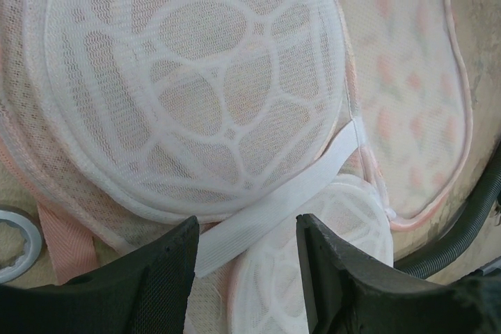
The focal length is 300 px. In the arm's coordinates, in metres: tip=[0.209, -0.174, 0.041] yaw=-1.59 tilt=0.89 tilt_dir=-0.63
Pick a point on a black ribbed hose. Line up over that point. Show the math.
Black ribbed hose: at (426, 261)
Spot straight below the gripper: (233, 211)
Error right in the image: about 0.221 m
Error up in the image: about -0.088 m
Image right, in the arm's axes = (cos(yaw), sin(yaw)) = (cos(-1.59), sin(-1.59)) = (-0.019, -1.000)
Image up, in the arm's axes = (-sin(yaw), cos(yaw)) = (1.000, -0.019)
Move = error right * image right + error up * image up = 0.221 * (-0.019, -1.000) + (-0.088) * (1.000, -0.019) = (-0.092, -0.219) m
Target = tip + move = (0.209, -0.174) + (-0.092, -0.219) = (0.117, -0.393) m
Distance to move = sqrt((-0.092)^2 + (-0.219)^2) = 0.238 m
Lined up before moving (within 0.02 m)? 0.238 >= 0.02, so no
